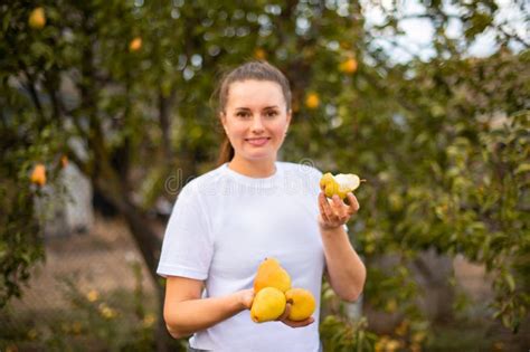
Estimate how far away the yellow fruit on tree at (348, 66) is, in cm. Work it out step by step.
Opposite edges: (339, 65), (357, 65)
Physical size ≈ 7.8 cm
Size in the image = 357 − 339 = 18 px
Focal length ≈ 580 px
Depth = focal length × physical size ÷ size in the image = 580 × 7.8 ÷ 18 = 251.3 cm
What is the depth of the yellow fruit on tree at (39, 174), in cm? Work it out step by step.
Opposite edges: (39, 163), (39, 185)
Physical size ≈ 8.4 cm
Size in the image = 185 − 163 = 22 px
Depth = focal length × physical size ÷ size in the image = 580 × 8.4 ÷ 22 = 221.5 cm
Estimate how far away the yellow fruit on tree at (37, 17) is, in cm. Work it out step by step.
Opposite edges: (38, 7), (38, 28)
Physical size ≈ 8.4 cm
Size in the image = 28 − 7 = 21 px
Depth = focal length × physical size ÷ size in the image = 580 × 8.4 ÷ 21 = 232.0 cm
